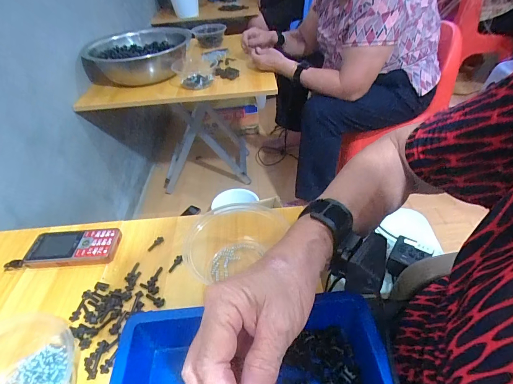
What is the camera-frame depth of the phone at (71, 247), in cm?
45.5
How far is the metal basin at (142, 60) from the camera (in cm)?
103.0
